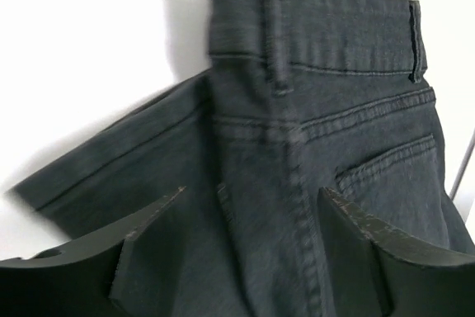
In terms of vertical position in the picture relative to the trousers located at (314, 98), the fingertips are further down.
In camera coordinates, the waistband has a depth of 0.181 m.
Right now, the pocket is 0.119 m from the gripper tips.
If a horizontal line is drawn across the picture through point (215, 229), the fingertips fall above it.
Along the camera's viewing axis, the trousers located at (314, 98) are 0.182 m out.
